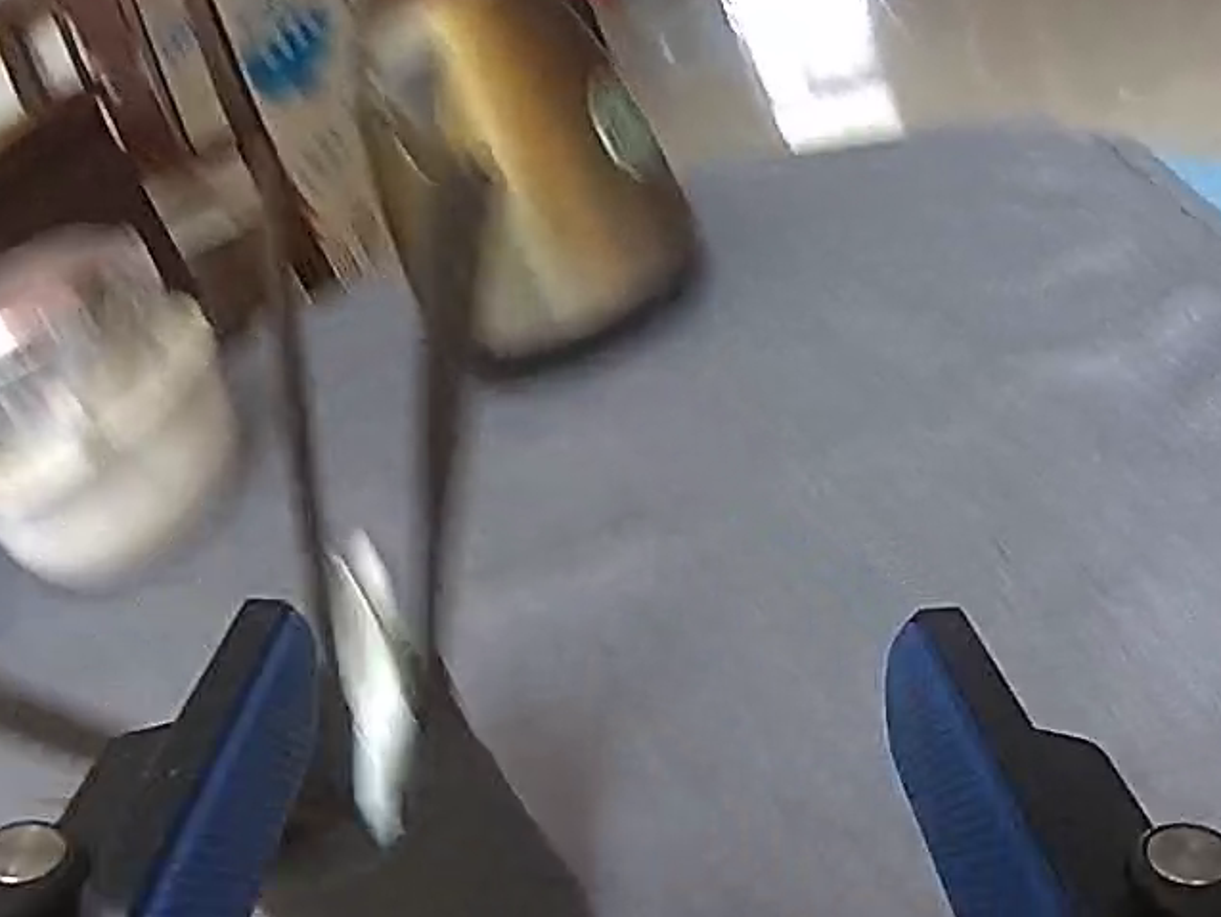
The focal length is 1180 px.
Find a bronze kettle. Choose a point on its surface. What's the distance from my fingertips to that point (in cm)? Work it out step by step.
Where the fingertips would meet: pixel (597, 636), depth ≈ 12.9 cm
Bronze kettle: pixel (488, 71), depth ≈ 54.3 cm
Ahead = object depth - fingertip depth = 54.3 - 12.9 = 41.4 cm
Right of the fingertips ≈ -4.7 cm
Down from the fingertips ≈ -14.9 cm
Distance = sqrt(ahead^2 + right^2 + down^2) = sqrt(41.4^2 + (-4.7)^2 + (-14.9)^2) = 44.2 cm
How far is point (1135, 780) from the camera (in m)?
0.28
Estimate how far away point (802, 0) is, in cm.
321.0
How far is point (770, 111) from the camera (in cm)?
256.1
